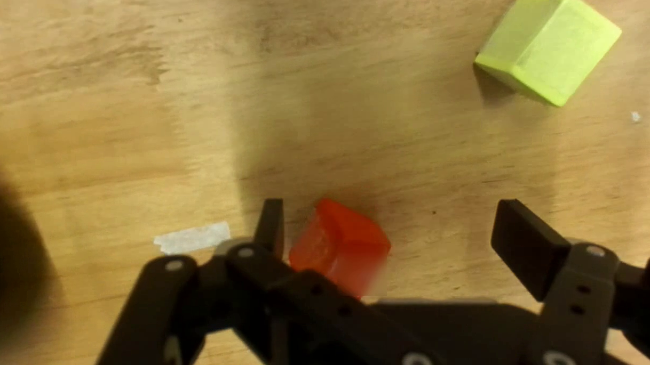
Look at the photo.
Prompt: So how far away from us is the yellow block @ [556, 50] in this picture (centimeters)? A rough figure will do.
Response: 16 centimeters

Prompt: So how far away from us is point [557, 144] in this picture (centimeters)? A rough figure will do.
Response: 19 centimeters

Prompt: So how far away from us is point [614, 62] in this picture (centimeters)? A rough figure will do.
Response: 18 centimeters

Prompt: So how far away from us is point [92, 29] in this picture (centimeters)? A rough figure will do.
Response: 18 centimeters

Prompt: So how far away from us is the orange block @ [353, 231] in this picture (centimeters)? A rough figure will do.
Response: 17 centimeters

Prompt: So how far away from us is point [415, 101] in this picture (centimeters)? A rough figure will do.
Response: 19 centimeters

